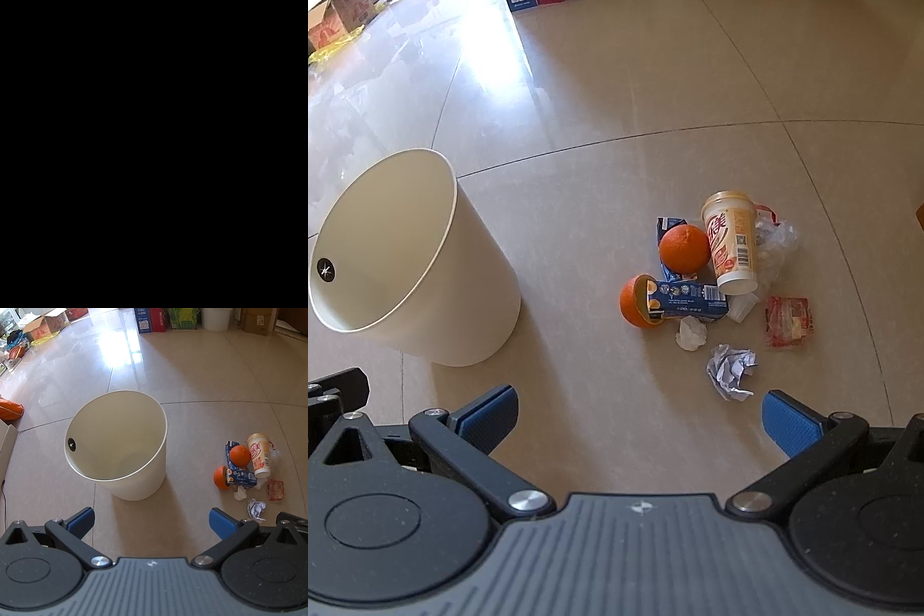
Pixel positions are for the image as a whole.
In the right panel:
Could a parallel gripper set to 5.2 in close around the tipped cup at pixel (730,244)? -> yes
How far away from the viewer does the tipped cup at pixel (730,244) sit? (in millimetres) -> 481 mm
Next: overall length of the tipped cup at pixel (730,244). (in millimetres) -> 146 mm
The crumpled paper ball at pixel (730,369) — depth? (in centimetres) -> 49.6 cm
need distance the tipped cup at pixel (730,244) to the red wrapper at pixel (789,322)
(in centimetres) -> 14.4 cm
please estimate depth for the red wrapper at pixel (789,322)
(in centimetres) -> 51.3 cm
